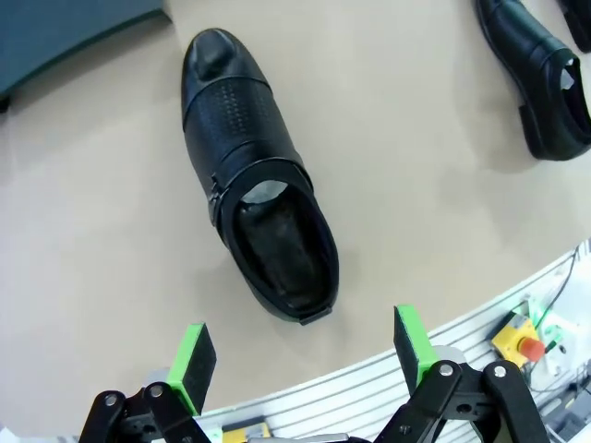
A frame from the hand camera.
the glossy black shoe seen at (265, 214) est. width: 7.3 centimeters
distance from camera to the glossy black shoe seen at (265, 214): 27.3 centimeters
